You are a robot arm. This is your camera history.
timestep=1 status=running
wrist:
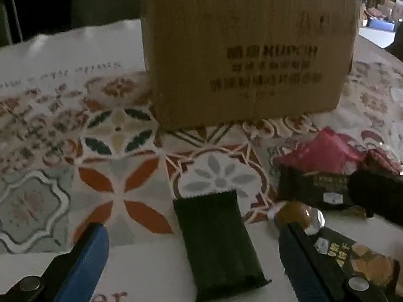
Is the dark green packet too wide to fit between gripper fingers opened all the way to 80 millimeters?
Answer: No.
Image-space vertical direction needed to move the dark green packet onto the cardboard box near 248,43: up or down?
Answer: up
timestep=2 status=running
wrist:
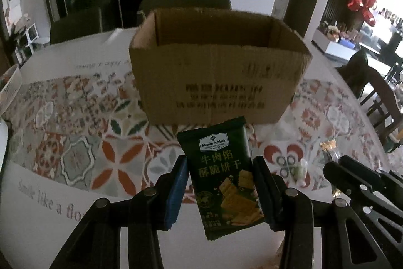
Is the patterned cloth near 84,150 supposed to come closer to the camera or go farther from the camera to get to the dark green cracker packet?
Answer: closer
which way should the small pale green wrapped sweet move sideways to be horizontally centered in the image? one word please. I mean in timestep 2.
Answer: left
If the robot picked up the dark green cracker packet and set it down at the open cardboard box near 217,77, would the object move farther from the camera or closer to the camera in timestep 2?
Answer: farther
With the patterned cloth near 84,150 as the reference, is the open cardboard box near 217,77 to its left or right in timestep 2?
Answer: right
